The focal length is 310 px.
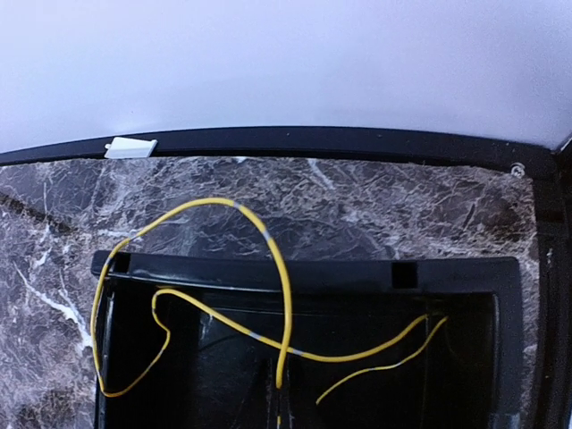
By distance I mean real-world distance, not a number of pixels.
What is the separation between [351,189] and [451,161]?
0.255 feet

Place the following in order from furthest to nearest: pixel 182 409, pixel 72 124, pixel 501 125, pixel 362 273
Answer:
pixel 72 124 > pixel 501 125 > pixel 182 409 > pixel 362 273

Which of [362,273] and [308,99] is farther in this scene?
[308,99]

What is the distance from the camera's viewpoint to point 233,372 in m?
0.15

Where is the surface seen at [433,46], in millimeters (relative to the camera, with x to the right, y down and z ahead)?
(81, -88, 129)

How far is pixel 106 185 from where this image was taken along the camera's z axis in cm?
22.2

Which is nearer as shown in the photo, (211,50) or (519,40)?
(519,40)

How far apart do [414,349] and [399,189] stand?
0.09 metres

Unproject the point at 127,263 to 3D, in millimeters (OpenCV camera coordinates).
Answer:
(-67, 21, 124)

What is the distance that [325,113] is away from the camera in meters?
0.20

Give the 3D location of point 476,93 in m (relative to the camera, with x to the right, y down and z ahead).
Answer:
(0.120, -0.074, 0.148)

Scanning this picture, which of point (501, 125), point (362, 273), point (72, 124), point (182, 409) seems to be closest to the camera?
point (362, 273)

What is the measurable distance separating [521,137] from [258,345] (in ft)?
0.74

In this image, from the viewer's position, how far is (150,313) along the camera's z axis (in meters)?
0.15

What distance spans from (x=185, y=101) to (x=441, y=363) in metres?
0.23

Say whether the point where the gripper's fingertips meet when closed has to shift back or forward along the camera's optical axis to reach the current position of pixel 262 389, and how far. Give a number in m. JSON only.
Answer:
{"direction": "back", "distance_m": 0.021}

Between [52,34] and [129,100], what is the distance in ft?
0.28

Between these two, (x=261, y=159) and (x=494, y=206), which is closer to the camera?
(x=494, y=206)

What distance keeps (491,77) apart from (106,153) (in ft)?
1.04

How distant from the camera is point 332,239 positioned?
0.16m

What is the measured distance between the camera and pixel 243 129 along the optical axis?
0.23 m

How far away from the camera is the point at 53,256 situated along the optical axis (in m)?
0.21

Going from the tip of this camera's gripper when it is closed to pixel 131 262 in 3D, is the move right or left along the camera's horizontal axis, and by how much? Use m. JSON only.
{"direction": "left", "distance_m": 0.064}

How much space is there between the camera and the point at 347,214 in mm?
166

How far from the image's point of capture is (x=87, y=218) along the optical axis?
0.710 feet

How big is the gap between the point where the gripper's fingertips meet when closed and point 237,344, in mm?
64

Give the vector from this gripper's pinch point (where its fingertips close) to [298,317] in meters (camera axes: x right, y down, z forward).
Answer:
(0.010, 0.000, 0.055)
